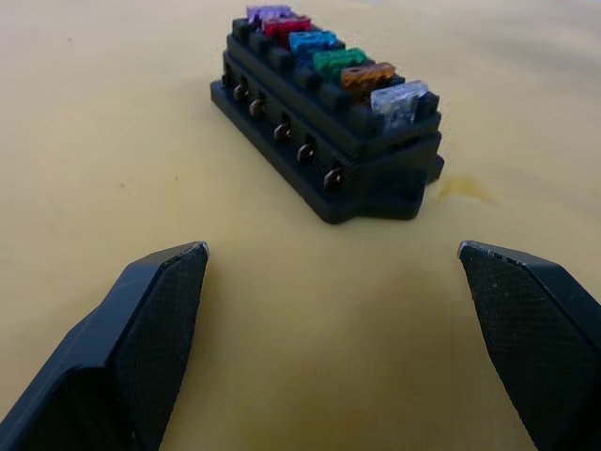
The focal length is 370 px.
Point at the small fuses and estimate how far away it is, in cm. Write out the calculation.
Pixel: (331, 62)
Edges: (314, 68), (367, 62)
Apparent size = √((367 − 314)² + (68 − 62)²) = 53 px
True size ≈ 1.9 cm
Depth = focal length × true size / apparent size = 370 × 1.9 / 53 = 13.3 cm
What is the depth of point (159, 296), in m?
0.07
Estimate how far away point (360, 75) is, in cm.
11.8
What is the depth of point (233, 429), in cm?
7.8
